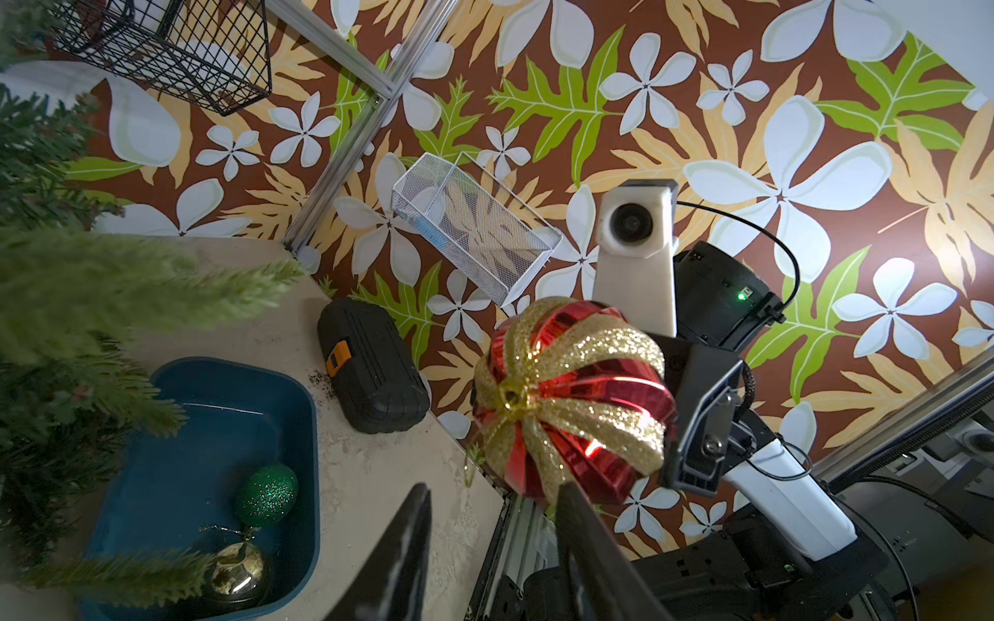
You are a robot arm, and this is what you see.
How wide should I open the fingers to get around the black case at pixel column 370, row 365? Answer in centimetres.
15 cm

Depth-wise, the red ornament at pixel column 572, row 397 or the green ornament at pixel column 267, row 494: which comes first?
the red ornament

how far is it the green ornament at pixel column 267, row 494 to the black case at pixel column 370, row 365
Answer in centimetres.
24 cm

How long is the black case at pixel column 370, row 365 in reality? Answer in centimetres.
25 cm

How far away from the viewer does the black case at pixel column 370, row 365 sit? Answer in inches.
23 in

